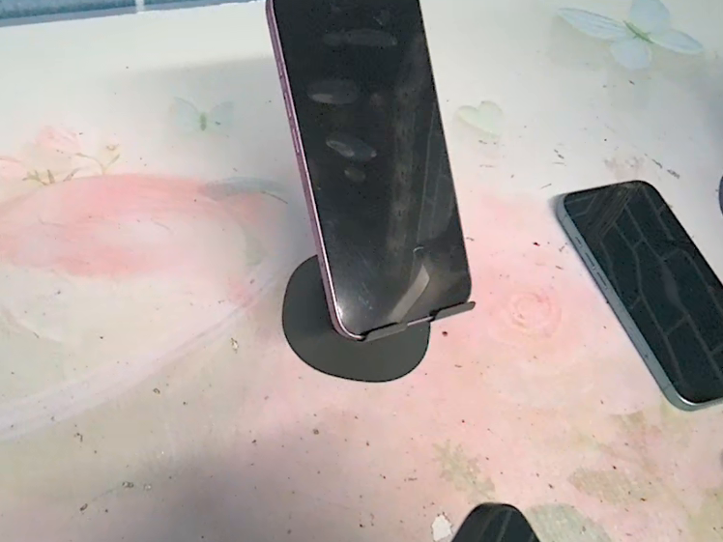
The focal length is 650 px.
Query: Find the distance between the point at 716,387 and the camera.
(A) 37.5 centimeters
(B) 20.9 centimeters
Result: (A)
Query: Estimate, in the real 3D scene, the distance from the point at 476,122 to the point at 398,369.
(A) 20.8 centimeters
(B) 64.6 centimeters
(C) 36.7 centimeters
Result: (A)
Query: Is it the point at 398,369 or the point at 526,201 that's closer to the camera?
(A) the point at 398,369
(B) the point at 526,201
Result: (A)
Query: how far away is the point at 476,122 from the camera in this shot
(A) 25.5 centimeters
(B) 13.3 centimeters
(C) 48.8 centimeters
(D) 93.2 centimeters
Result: (C)
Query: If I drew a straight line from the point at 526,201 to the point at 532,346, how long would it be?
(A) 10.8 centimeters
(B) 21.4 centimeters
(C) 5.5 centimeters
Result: (A)
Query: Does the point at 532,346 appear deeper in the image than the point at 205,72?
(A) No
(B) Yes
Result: (A)
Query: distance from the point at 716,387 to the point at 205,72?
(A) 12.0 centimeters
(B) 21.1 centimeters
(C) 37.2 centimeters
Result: (C)
